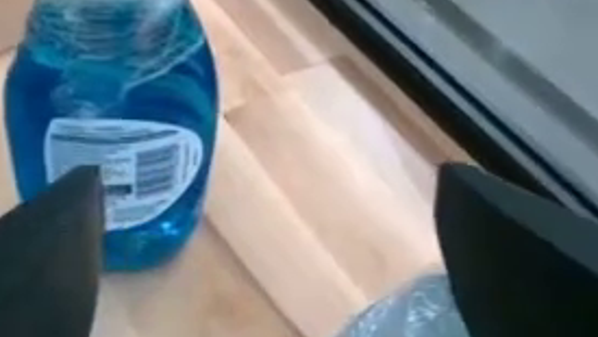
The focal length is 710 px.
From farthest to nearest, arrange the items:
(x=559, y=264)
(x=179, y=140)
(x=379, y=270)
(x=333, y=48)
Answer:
(x=333, y=48) → (x=379, y=270) → (x=179, y=140) → (x=559, y=264)

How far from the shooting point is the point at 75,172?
0.098 metres

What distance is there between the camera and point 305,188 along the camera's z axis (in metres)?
0.327

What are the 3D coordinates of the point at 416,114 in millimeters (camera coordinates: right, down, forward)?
(59, -29, 370)

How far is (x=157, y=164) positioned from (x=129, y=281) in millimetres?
64

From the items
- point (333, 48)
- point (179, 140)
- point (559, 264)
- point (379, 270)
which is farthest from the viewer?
point (333, 48)

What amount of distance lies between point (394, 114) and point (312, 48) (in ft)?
0.196

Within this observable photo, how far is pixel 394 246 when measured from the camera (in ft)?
1.036

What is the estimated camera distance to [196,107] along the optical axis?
233 millimetres

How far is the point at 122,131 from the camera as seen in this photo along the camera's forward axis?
0.223 metres

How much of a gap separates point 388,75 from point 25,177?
0.682 feet

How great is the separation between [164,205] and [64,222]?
0.181 metres

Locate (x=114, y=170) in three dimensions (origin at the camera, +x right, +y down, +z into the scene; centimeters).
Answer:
(-6.3, 0.1, 23.7)

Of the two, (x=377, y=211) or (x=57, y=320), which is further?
(x=377, y=211)

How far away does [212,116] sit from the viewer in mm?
244

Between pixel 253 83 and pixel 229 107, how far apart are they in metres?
0.023

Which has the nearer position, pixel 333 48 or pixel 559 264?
pixel 559 264

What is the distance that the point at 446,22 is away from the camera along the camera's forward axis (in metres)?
1.844

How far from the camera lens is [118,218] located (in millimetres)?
257

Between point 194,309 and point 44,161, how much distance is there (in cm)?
8.6

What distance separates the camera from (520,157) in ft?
1.115

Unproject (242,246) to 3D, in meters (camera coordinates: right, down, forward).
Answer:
(-0.024, 0.032, 0.302)

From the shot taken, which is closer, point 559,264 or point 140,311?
point 559,264
